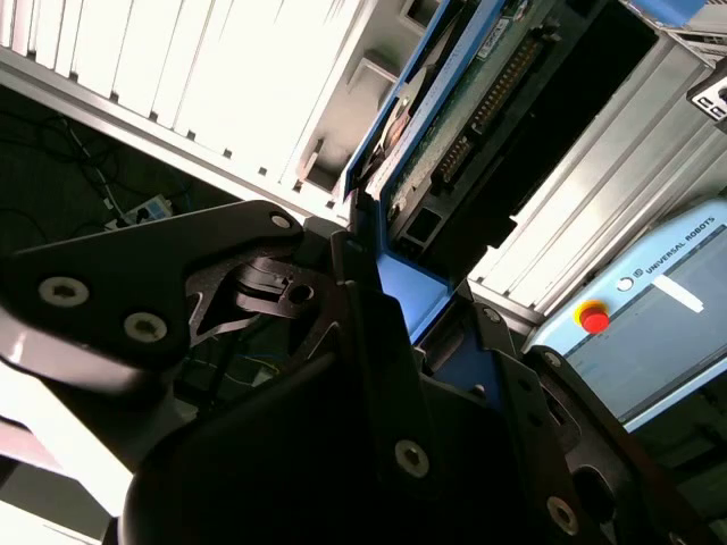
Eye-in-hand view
From the spot at (151, 359) to the disk located at (454, 125) it is 10.0 cm.
From the spot at (660, 432) to the spot at (331, 195) it is 205.1 cm.
From the spot at (691, 122) to the spot at (440, 270) it is 45.0 cm.
From the spot at (24, 268) to the spot at (57, 150) it is 155.9 cm.
Depth comparison of the disk located at (454, 125) and the spot at (151, 359): the farther is the disk located at (454, 125).
The distance between the lens and the spot at (57, 150) is 132.1 cm.
In this image, the depth of the spot at (440, 270) is roughly 13.6 cm.
